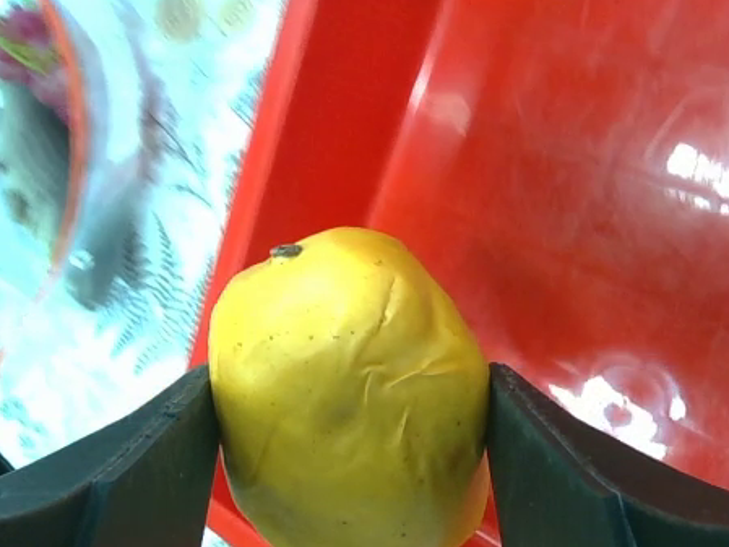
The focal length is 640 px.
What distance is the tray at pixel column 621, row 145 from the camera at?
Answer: Somewhere near 23.4 cm.
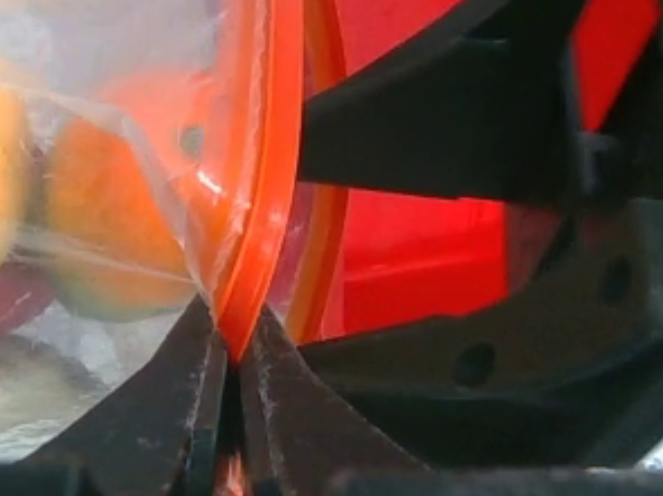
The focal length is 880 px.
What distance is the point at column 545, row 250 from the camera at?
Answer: Somewhere near 21.8 cm.
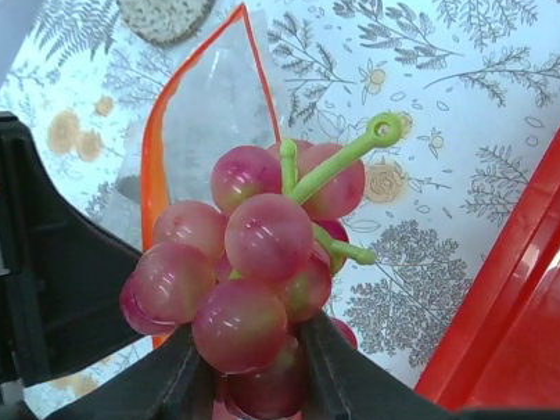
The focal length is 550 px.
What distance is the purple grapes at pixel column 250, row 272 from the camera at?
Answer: Somewhere near 11.4 cm.
